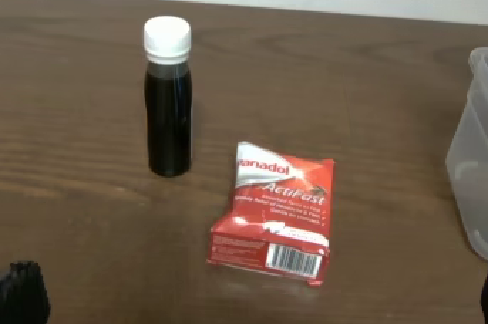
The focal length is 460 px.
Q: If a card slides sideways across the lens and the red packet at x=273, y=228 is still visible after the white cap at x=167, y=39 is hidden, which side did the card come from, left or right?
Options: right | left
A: left
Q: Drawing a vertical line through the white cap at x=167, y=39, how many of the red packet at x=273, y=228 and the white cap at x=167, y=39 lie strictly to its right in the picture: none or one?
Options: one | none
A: one
